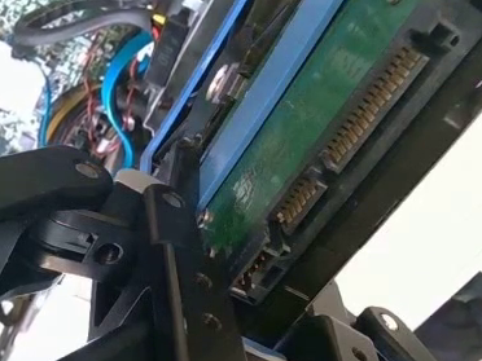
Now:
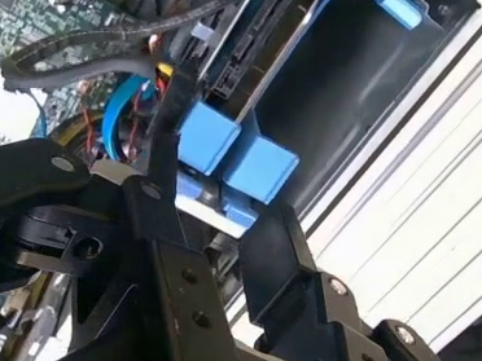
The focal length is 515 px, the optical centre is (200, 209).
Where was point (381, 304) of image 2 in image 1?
[370, 273]
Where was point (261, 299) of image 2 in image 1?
moved
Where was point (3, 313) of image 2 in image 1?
hidden
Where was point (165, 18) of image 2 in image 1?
out of view
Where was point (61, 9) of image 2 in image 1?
out of view
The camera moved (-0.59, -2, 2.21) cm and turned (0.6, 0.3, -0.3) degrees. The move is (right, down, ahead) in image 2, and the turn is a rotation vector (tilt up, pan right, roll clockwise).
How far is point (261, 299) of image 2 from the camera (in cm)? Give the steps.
Match in image 1: it moved, so can't triangulate
Estimated depth: about 13.3 cm
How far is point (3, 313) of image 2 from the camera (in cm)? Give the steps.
Match in image 1: hidden, so can't triangulate
Estimated depth: about 41.0 cm
